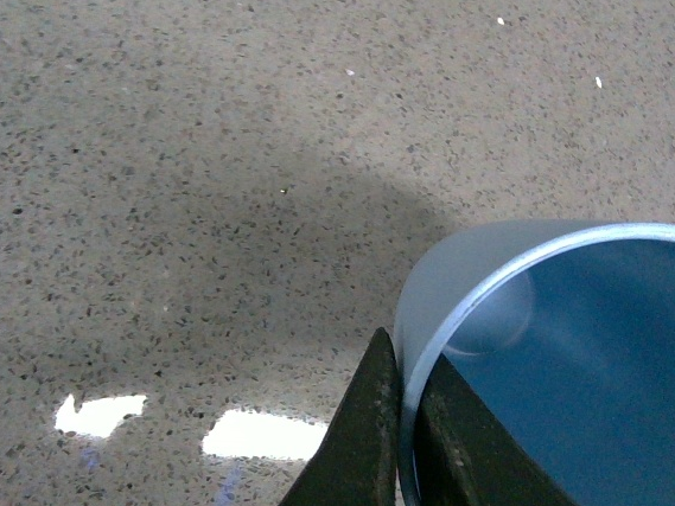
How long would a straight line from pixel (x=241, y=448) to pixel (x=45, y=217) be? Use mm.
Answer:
108 mm.
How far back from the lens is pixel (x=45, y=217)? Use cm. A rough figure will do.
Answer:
17 cm.
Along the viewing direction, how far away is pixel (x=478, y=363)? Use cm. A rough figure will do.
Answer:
17 cm.
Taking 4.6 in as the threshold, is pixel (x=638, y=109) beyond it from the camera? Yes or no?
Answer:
Yes.
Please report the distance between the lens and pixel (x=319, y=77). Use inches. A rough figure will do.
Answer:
8 in.
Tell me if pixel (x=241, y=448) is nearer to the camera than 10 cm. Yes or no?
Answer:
No.
